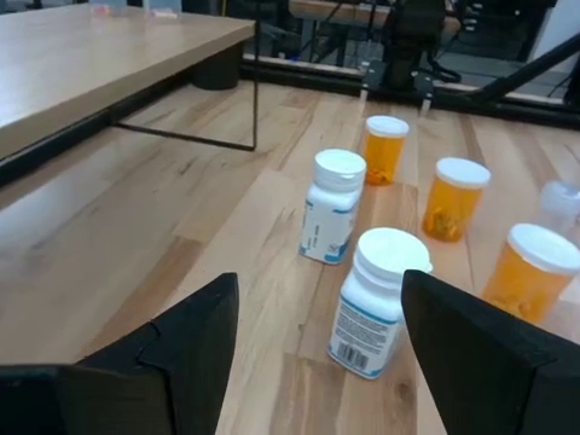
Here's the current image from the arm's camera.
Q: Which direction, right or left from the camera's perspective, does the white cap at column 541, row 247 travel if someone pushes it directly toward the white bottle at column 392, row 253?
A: left
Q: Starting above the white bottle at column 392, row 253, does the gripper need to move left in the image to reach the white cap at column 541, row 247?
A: no
